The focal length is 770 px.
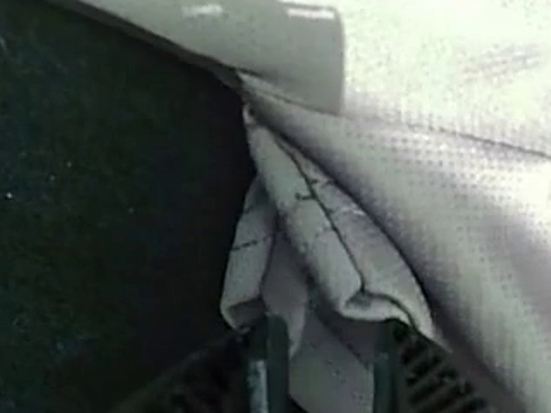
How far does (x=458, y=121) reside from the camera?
0.428 ft

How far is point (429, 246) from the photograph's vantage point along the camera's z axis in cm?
13.7

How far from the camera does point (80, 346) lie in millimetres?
171

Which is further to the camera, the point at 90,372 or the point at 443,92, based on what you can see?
the point at 90,372

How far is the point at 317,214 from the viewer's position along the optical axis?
0.14m

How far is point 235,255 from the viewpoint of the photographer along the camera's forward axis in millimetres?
151

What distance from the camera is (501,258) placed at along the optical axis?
0.448 feet

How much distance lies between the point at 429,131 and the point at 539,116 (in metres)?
0.02

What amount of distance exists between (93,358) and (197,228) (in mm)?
41

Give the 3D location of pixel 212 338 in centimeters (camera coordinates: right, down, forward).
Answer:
(-1.3, 2.8, 16.6)

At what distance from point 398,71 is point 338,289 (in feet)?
0.13

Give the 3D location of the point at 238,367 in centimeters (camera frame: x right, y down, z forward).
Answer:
(-0.6, 2.5, 11.9)

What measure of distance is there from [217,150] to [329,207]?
0.03 m

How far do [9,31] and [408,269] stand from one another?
3.25 inches

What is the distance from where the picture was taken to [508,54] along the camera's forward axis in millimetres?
129

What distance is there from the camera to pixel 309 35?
0.419 feet

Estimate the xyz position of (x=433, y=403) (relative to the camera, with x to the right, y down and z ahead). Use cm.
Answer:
(2.2, 2.7, 10.6)

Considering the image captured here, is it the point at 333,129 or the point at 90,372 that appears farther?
the point at 90,372

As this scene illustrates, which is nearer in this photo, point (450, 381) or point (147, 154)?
point (450, 381)

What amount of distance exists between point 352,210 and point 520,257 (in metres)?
0.03

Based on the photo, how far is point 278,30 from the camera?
5.02 inches
